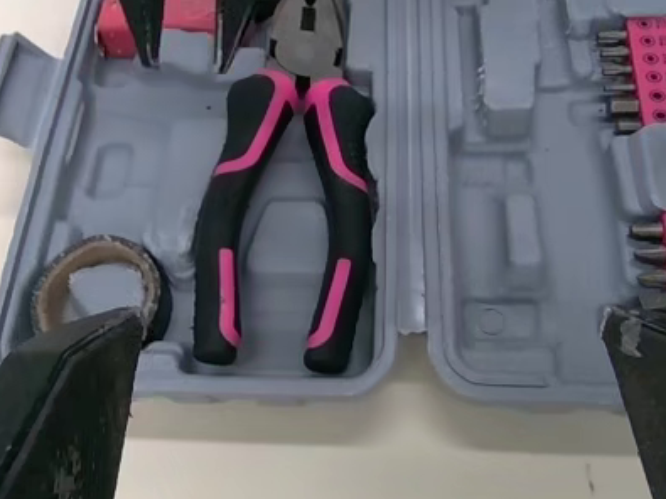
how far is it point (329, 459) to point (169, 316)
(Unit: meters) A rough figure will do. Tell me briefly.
Approximately 0.07 m.
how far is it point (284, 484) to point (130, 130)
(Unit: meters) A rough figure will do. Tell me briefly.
Approximately 0.13 m.
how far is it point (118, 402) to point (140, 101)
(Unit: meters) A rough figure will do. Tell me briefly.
Approximately 0.18 m.
